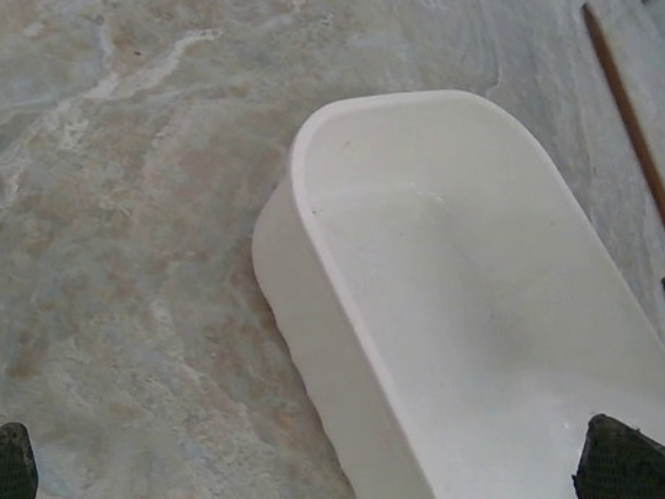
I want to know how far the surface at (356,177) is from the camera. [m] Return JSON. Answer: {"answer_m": 0.289}
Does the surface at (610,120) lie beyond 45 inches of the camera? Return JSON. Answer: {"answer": false}
